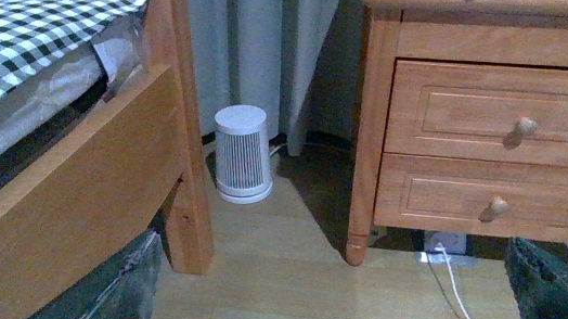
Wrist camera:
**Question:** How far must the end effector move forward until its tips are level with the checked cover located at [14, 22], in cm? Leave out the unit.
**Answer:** 30.1

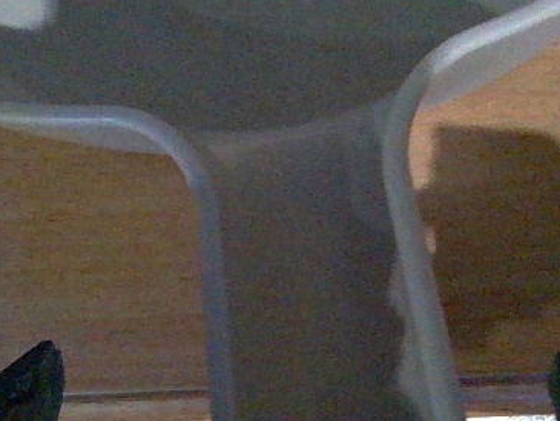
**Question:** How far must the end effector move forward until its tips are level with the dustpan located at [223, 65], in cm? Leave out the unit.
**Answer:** 8.3

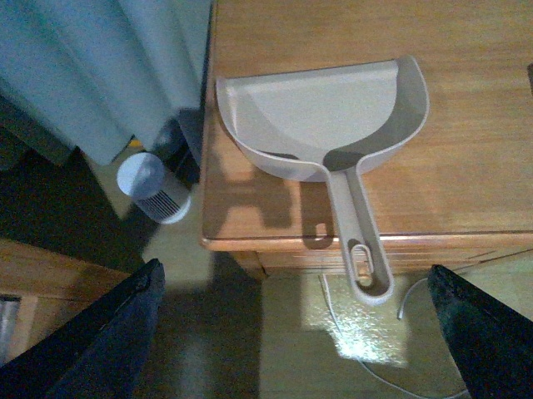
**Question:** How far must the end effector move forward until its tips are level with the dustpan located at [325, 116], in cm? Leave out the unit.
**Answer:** 31.9

